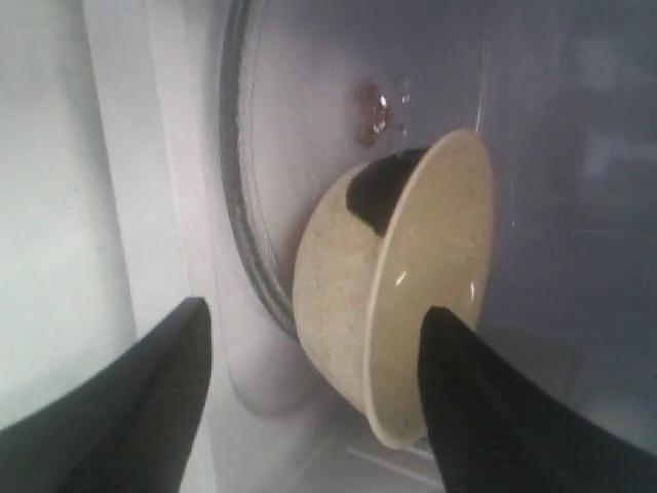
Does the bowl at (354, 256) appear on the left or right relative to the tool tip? right
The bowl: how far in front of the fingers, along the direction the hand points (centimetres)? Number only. 5.5
